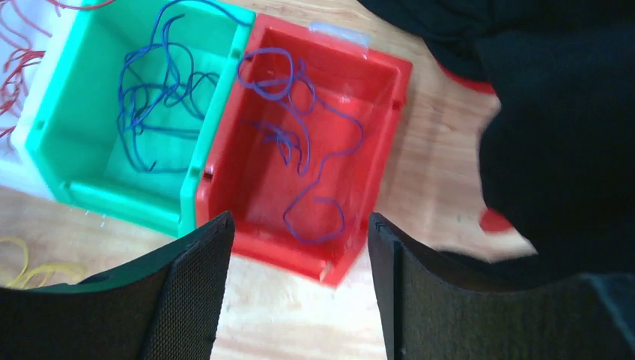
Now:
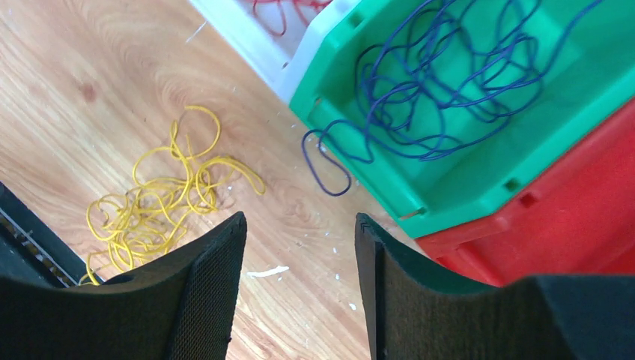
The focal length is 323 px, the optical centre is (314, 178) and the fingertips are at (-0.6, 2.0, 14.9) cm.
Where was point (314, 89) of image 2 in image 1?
[57, 178]
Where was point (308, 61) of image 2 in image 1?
[33, 163]
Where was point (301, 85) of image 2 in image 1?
[46, 179]
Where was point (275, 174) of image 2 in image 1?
[91, 255]
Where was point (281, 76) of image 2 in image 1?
[30, 181]
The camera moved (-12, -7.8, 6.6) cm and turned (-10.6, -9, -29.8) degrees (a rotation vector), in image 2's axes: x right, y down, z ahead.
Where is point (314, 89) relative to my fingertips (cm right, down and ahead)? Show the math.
In image 1: (57, 178)
Lens distortion: small
With the camera's turn undone = (57, 178) rotated by (10.6, 9, 29.8) degrees = (165, 13)
Shift in x = 165 − 314 = -149 px
Pixels from centre = 165 − 314 = -149 px
Depth = (focal length × move right − pixels from centre × move ahead) / shift = (323 × (-12) − (-149) × 6.6) / (-149) = (-3876 − (-983.4)) / (-149) = -2892.6 / (-149) = 19.4 cm
Right of the camera = (x − centre x) × depth / focal length = (314 − 314) × 19.4 / 323 = 0.0 cm
Down from the camera = (y − centre y) × depth / focal length = (89 − 178) × 19.4 / 323 = -5.3 cm
From the fingertips = (right, down, depth) − fingertips = (0.0, -5.3, 19.4) − (-0.6, 2.0, 14.9) = (0.6, -7.3, 4.5) cm
Between the fingers? no
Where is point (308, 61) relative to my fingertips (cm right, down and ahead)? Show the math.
In image 1: (33, 163)
Lens distortion: small
With the camera's turn undone = (33, 163) rotated by (10.6, 9, 29.8) degrees = (152, -11)
Shift in x = 152 − 308 = -156 px
Pixels from centre = 152 − 314 = -162 px
Depth = (focal length × move right − pixels from centre × move ahead) / shift = (323 × (-12) − (-162) × 6.6) / (-156) = (-3876 − (-1069.2)) / (-156) = -2806.8 / (-156) = 18.0 cm
Right of the camera = (x − centre x) × depth / focal length = (308 − 314) × 18.0 / 323 = -0.3 cm
Down from the camera = (y − centre y) × depth / focal length = (61 − 178) × 18.0 / 323 = -6.5 cm
From the fingertips = (right, down, depth) − fingertips = (-0.3, -6.5, 18.0) − (-0.6, 2.0, 14.9) = (0.3, -8.5, 3.1) cm
Between the fingers? no
